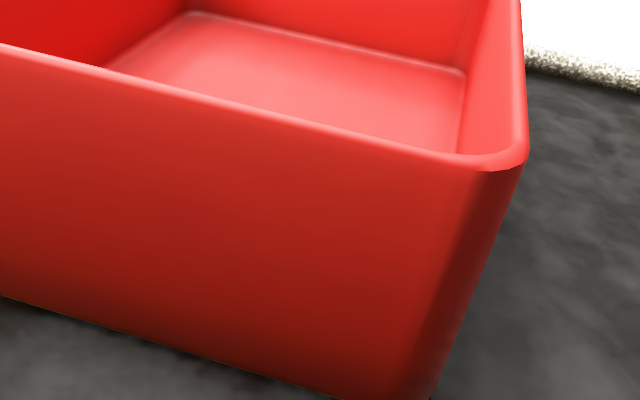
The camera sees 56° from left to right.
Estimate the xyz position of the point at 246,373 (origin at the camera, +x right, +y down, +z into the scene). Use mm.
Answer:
(-40, 95, 325)

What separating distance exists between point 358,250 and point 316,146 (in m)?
0.052

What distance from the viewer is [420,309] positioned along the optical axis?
266 millimetres

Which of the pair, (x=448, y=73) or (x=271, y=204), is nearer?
(x=271, y=204)

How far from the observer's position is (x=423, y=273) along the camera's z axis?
254 mm

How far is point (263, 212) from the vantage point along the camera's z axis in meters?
0.258

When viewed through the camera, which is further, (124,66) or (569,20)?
(569,20)

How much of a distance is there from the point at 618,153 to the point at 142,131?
506 millimetres

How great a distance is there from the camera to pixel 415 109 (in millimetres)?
594

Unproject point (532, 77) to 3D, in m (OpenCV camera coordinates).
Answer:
(0.258, -0.149, 0.724)

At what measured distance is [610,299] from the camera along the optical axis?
1.359 ft

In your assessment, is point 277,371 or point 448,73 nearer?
point 277,371

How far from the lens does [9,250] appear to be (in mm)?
316

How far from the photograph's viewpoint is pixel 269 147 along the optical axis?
238 mm

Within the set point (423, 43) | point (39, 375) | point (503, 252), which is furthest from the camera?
point (423, 43)

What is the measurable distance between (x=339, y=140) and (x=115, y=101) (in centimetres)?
9.5

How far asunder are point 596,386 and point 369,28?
1.527 feet

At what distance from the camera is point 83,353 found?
0.322 metres

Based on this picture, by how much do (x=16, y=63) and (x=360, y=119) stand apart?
1.166ft

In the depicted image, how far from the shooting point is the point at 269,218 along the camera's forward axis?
259mm

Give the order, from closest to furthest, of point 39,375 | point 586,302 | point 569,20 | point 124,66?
1. point 39,375
2. point 586,302
3. point 124,66
4. point 569,20

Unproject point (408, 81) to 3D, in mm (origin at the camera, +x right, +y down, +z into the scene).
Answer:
(96, -129, 646)

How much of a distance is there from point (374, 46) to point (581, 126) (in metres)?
0.245
